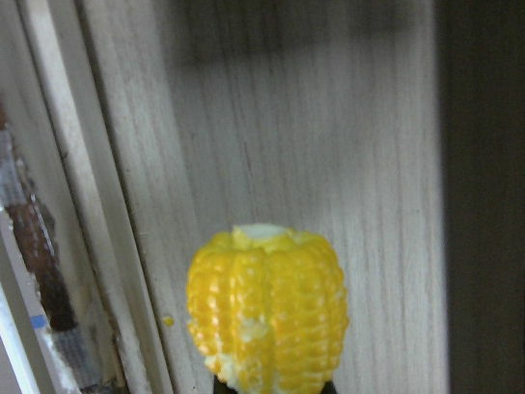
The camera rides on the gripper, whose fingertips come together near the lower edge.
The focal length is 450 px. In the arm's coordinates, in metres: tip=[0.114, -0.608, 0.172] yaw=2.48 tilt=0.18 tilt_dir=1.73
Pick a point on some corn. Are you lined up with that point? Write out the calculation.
Corn: at (265, 311)
Spot straight below the gripper: (268, 385)
Gap right in the picture ≈ -0.005 m
Gap up in the picture ≈ 0.041 m
Picture right, in the arm's axes = (cos(yaw), sin(yaw)) = (cos(2.48), sin(2.48)) = (-0.789, 0.614)
Picture up, in the arm's axes = (-sin(yaw), cos(yaw)) = (-0.614, -0.789)
Move = gap right × picture right + gap up × picture up = -0.005 × (-0.789, 0.614) + 0.041 × (-0.614, -0.789) = (-0.021, -0.035) m
Goal = tip + move = (0.114, -0.608) + (-0.021, -0.035) = (0.093, -0.643) m
Distance to move = √((-0.021)² + (-0.035)²) = 0.041 m
Lined up (within 0.02 m)? 0.041 ≥ 0.02, so no
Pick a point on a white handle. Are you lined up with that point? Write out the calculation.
White handle: at (1, 321)
Spot straight below the gripper: (268, 385)
Gap right in the picture ≈ -0.100 m
Gap up in the picture ≈ 0.019 m
Picture right, in the arm's axes = (cos(yaw), sin(yaw)) = (cos(2.48), sin(2.48)) = (-0.789, 0.614)
Picture up, in the arm's axes = (-sin(yaw), cos(yaw)) = (-0.614, -0.789)
Move = gap right × picture right + gap up × picture up = -0.100 × (-0.789, 0.614) + 0.019 × (-0.614, -0.789) = (0.067, -0.076) m
Goal = tip + move = (0.114, -0.608) + (0.067, -0.076) = (0.181, -0.684) m
Distance to move = √(0.067² + (-0.076)²) = 0.101 m
Lined up (within 0.02 m)? 0.101 ≥ 0.02, so no
